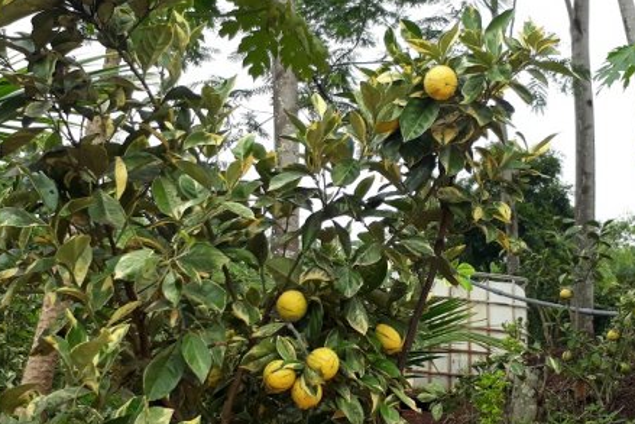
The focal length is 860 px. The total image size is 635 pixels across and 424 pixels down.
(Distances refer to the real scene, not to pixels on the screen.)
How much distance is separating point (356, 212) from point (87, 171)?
57 centimetres

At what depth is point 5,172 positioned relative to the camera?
177 cm

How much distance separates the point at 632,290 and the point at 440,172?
8.61ft

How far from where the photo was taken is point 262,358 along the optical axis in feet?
5.86

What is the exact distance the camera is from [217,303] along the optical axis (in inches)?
62.3

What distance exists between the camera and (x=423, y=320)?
125 inches

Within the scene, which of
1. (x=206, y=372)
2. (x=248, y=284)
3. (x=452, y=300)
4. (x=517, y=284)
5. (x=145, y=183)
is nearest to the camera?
(x=206, y=372)

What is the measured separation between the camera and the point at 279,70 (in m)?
6.36

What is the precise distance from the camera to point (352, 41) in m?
11.5

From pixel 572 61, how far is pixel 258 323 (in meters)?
7.14

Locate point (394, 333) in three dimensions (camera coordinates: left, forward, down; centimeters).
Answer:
(-18, 203, 29)

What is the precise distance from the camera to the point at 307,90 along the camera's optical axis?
34.2 ft

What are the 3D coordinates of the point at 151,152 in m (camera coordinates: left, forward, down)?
(0.36, 1.86, -0.13)

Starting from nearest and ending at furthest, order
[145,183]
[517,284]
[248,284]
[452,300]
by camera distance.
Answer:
[145,183] → [248,284] → [452,300] → [517,284]

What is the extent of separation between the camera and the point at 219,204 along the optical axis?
170 cm

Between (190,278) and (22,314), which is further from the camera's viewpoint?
(22,314)

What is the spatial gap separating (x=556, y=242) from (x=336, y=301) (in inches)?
109

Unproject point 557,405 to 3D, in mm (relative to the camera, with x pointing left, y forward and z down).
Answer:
(-1167, 4168, 941)

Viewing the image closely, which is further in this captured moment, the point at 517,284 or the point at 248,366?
the point at 517,284

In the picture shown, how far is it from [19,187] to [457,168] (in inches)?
37.3

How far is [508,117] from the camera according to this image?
1.91 meters

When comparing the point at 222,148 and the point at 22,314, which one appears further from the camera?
the point at 22,314

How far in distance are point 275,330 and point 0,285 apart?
63 cm
